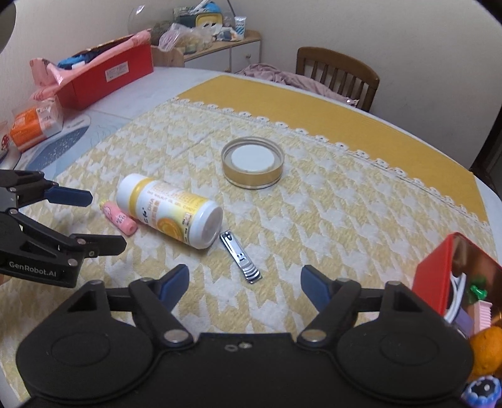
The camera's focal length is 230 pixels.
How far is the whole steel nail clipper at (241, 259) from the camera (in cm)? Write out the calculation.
Actual span ≈ 5.5 cm
Endpoints: (224, 232), (256, 281)
Apparent span = √((256 - 224)² + (281 - 232)²) = 59 px
Depth = focal length · actual span / apparent span = 230 · 5.5 / 59 = 21.4 cm
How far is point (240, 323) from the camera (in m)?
0.176
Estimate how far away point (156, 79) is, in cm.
54.3
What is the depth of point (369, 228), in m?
0.239
